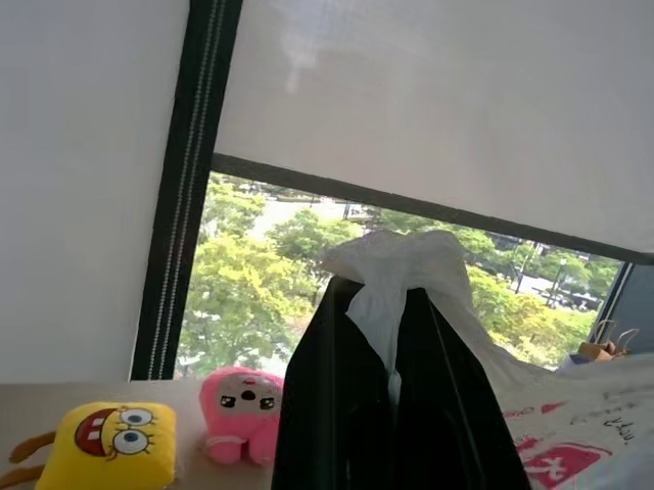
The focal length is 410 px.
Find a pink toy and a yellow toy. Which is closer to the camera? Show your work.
Pink toy: pixel (244, 412), depth ≈ 39.7 cm
Yellow toy: pixel (106, 444), depth ≈ 32.3 cm
Compare the depths: 32.3 < 39.7
Closer to the camera: yellow toy
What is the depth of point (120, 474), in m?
0.304
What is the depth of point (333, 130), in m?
0.725
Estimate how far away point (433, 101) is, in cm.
76.0
